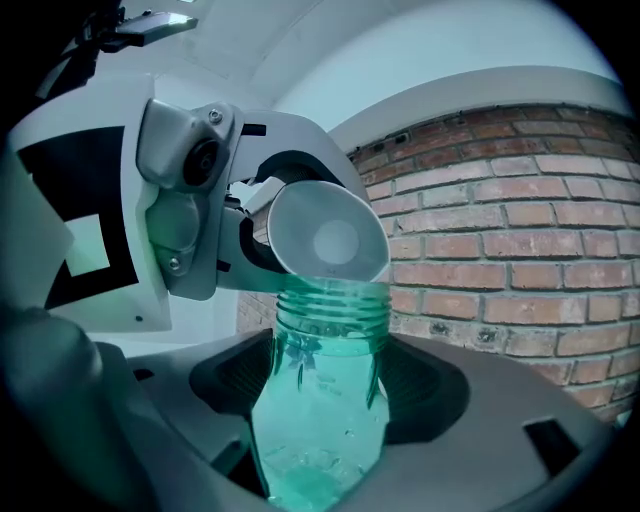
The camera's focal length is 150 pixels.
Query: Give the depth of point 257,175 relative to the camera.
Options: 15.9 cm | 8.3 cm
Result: 8.3 cm
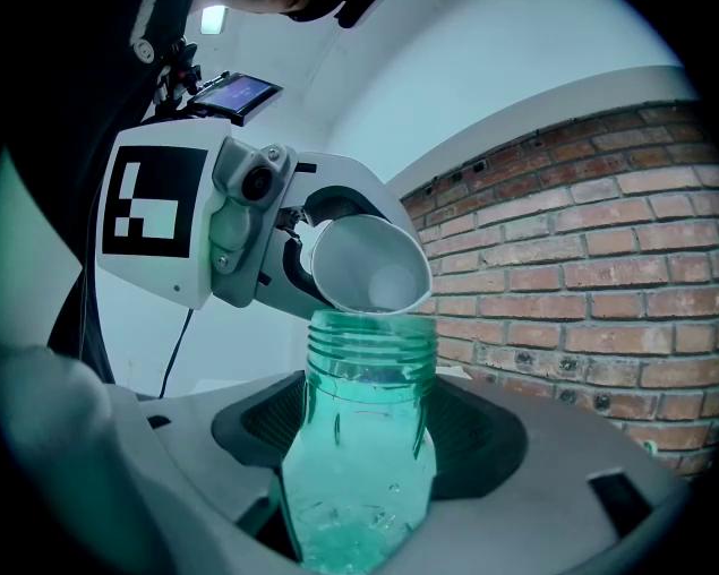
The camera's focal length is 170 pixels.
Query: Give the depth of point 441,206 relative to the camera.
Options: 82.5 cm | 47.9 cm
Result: 47.9 cm
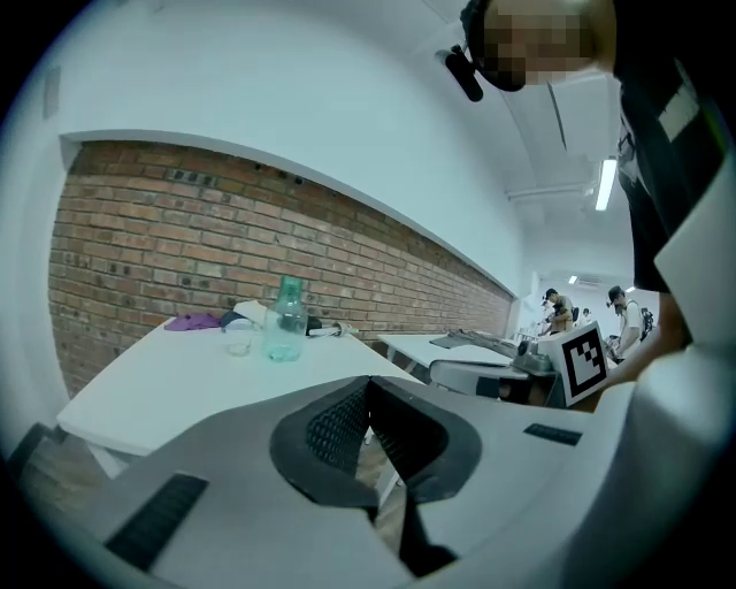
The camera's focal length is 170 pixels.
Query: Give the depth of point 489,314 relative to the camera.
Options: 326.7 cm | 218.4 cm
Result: 218.4 cm
